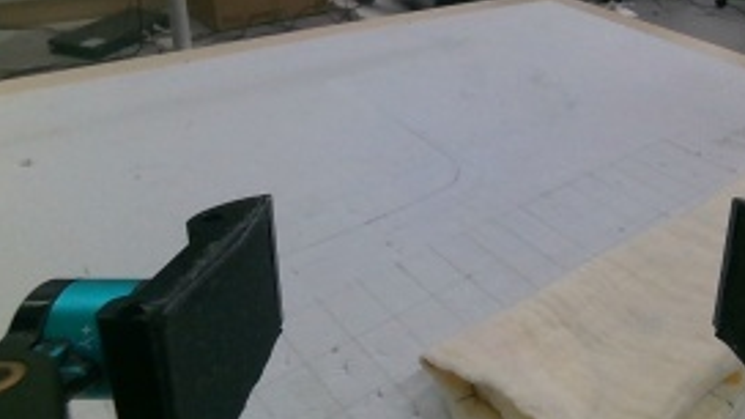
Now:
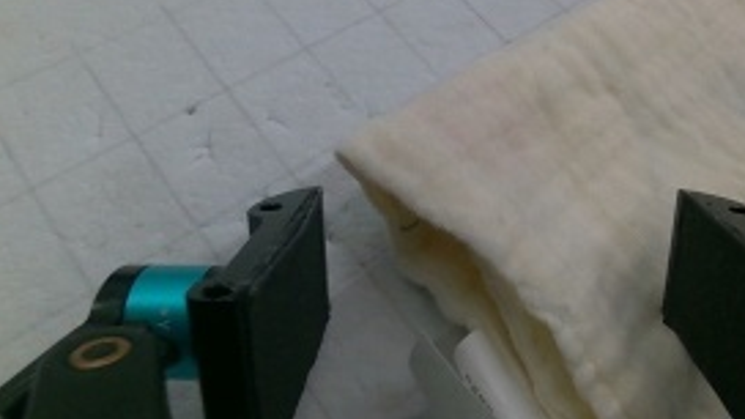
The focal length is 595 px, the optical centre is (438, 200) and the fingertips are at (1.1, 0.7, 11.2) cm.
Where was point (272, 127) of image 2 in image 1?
[379, 357]
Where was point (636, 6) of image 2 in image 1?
[575, 282]
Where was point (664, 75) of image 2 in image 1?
[594, 315]
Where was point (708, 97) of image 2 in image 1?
[620, 325]
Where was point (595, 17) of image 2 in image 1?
[553, 290]
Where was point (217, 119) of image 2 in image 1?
[349, 354]
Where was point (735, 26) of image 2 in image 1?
[632, 288]
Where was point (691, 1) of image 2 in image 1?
[606, 278]
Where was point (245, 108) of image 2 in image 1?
[364, 347]
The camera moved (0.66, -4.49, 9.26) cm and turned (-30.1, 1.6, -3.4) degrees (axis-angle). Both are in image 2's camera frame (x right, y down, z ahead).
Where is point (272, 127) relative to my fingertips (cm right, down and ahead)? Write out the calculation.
Same point in image 1: (379, 357)
Lens distortion: small
Corrected for the turn = (379, 357) rotated by (30.1, -1.6, 3.4) degrees = (362, 33)
Disparity in y = 33 − 127 = -94 px
Pixels from centre = 33 − 200 = -167 px
Depth = (focal length × move down − pixels from centre × move ahead) / disparity = (595 × (-4.49) − (-167) × 9.26) / (-94) = (-2671.55 − (-1546.42)) / (-94) = -1125.13 / (-94) = 12.0 cm
Right of the camera = (x − centre x) × depth / focal length = (272 − 438) × 12.0 / 595 = -3.3 cm
Down from the camera = (y − centre y) × depth / focal length = (127 − 200) × 12.0 / 595 = -1.5 cm
Offset = (right, down, depth) − fingertips = (-3.3, -1.5, 12.0) − (1.1, 0.7, 11.2) = (-4.4, -2.2, 0.8) cm
Between the fingers? no
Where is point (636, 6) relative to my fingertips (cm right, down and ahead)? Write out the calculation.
Same point in image 1: (575, 282)
Lens distortion: small
Corrected for the turn = (575, 282) rotated by (30.1, -1.6, 3.4) degrees = (570, -34)
Disparity in x = 570 − 636 = -66 px
Pixels from centre = 570 − 438 = 132 px
Depth = (focal length × move right − pixels from centre × move ahead) / disparity = (595 × 0.66 − 132 × 9.26) / (-66) = (392.7 − 1222.32) / (-66) = -829.62 / (-66) = 12.6 cm
Right of the camera = (x − centre x) × depth / focal length = (636 − 438) × 12.6 / 595 = 4.2 cm
Down from the camera = (y − centre y) × depth / focal length = (6 − 200) × 12.6 / 595 = -4.1 cm
Offset = (right, down, depth) − fingertips = (4.2, -4.1, 12.6) − (1.1, 0.7, 11.2) = (3.1, -4.8, 1.4) cm
Between the fingers? no
